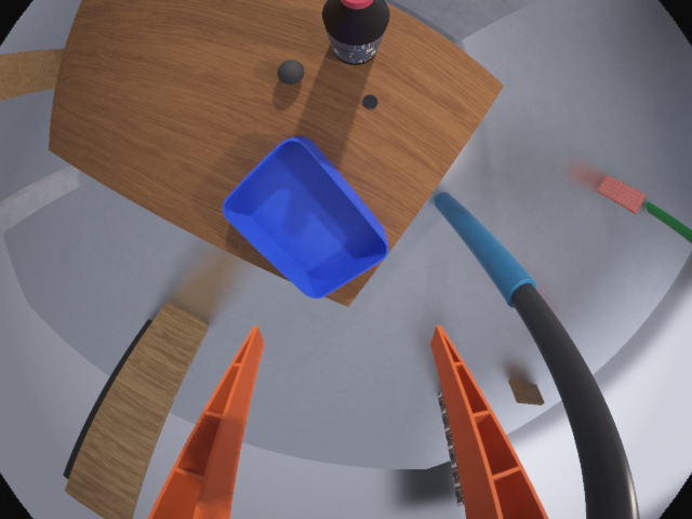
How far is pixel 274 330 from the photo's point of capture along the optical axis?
4.962ft

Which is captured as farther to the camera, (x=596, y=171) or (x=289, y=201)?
(x=596, y=171)

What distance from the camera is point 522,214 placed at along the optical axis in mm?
1059

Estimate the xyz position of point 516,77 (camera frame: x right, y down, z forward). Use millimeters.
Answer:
(739, -791, 716)

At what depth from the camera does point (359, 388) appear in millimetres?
1870

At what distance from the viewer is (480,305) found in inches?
54.17

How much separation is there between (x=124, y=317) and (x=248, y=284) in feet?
4.876

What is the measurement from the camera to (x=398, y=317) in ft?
4.672

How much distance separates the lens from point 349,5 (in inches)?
5.38

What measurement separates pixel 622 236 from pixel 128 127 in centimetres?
261.4

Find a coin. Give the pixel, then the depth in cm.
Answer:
(370,102), 33.0 cm

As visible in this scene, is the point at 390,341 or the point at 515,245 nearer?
the point at 515,245

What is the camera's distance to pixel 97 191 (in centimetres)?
100.1

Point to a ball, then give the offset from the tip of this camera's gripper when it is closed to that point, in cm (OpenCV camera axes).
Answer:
(291, 71), offset (-7.6, -30.0, 15.0)

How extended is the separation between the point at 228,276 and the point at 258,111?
3.727 feet

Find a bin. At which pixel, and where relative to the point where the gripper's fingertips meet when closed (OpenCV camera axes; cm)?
(306, 218), offset (-7.0, -11.2, 30.8)

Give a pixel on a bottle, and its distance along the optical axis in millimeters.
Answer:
[355, 28], 171 millimeters

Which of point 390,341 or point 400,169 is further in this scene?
point 390,341

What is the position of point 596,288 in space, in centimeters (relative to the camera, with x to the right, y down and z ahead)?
(201.9, 23.1, 131.4)

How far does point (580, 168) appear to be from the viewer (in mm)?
885

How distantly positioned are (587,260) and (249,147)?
2016 millimetres
